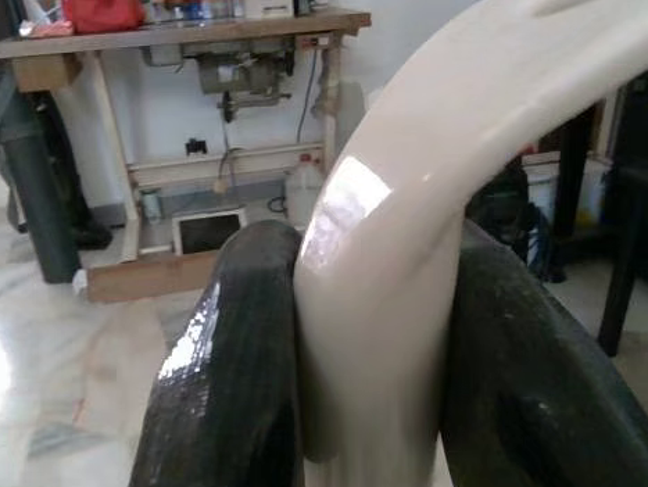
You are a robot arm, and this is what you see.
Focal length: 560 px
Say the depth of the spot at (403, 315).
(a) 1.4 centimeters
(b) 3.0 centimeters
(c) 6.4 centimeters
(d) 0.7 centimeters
c
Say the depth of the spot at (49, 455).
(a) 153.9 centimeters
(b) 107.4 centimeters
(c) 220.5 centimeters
b
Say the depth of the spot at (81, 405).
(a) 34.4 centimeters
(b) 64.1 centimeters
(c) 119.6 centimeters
c
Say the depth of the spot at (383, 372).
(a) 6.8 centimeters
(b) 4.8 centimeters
a
